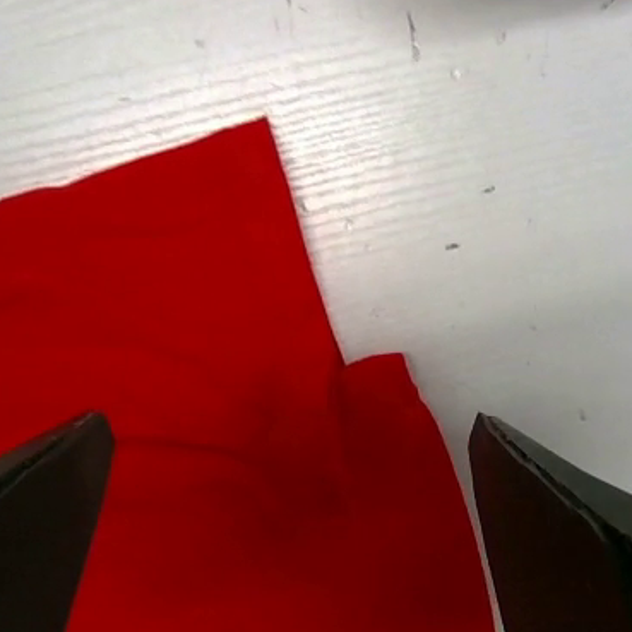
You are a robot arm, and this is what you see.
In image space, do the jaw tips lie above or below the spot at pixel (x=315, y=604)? above
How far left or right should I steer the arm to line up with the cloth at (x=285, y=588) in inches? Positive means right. -0.2
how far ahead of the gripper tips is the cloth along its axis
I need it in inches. 0.2
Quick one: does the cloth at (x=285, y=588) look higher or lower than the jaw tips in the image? lower
